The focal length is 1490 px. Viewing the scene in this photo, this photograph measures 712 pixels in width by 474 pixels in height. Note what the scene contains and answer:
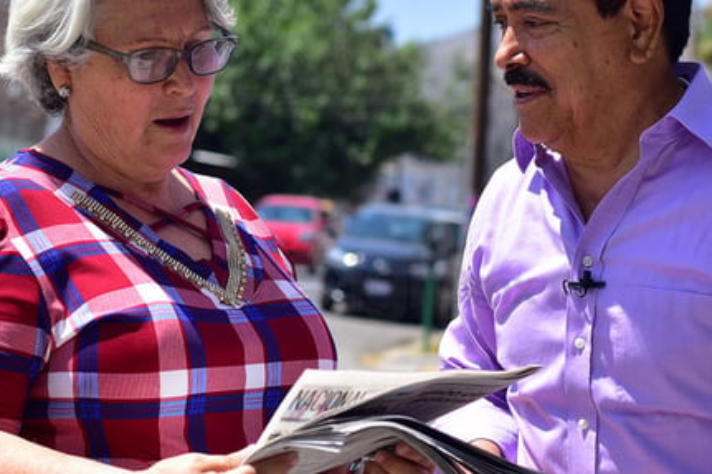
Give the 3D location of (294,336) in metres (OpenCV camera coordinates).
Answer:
(-0.09, 0.15, 2.25)

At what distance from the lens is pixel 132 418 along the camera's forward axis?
2.02m

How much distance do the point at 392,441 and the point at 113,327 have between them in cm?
41

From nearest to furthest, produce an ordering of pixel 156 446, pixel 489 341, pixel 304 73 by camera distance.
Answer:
pixel 156 446 < pixel 489 341 < pixel 304 73

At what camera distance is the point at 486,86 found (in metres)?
18.7

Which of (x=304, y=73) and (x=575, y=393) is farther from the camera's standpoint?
(x=304, y=73)

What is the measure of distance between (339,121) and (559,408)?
147 ft

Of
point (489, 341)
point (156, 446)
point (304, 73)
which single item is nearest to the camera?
point (156, 446)

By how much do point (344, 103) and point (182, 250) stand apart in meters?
44.8

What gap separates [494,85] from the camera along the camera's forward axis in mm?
16999

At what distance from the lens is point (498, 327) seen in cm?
245

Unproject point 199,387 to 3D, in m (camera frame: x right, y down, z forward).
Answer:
(-0.22, 0.21, 2.06)

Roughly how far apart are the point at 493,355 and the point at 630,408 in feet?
1.27

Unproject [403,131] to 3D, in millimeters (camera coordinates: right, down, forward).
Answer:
(1567, -3449, 48626)

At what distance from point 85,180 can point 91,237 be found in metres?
0.13

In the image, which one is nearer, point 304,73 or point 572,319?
point 572,319

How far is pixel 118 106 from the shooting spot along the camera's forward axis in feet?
7.21

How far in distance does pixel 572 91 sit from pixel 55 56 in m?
0.79

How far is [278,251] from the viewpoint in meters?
2.49

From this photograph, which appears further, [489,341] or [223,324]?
[489,341]

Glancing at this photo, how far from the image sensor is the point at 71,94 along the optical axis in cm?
224

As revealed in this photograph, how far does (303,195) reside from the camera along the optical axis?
46902mm

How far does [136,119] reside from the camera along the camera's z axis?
7.22 ft
